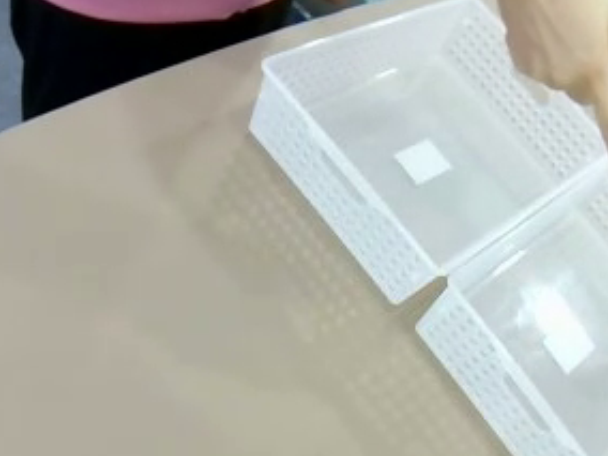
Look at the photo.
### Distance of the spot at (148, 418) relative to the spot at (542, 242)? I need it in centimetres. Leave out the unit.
40.9

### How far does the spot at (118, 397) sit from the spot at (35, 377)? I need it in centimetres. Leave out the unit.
5.6

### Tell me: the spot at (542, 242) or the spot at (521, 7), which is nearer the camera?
spot at (521, 7)

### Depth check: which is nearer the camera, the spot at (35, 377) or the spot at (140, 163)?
spot at (35, 377)

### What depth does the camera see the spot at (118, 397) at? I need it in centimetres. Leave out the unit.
48.4

